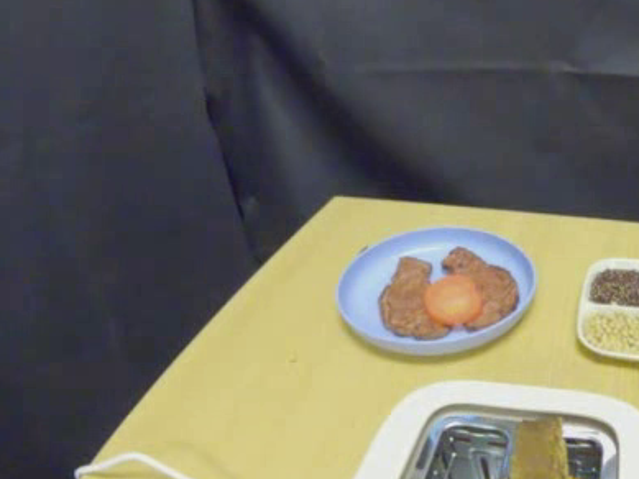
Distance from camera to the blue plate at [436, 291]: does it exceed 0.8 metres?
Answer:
no
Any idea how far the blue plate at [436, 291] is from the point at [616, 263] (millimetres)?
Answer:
Close to 204 millimetres.
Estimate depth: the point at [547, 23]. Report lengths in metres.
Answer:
0.617 metres or so.
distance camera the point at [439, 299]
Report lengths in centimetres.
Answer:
Depth: 49.3 centimetres.
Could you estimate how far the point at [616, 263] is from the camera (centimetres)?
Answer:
The depth is 50.1 centimetres.
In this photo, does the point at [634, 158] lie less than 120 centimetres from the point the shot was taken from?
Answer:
yes
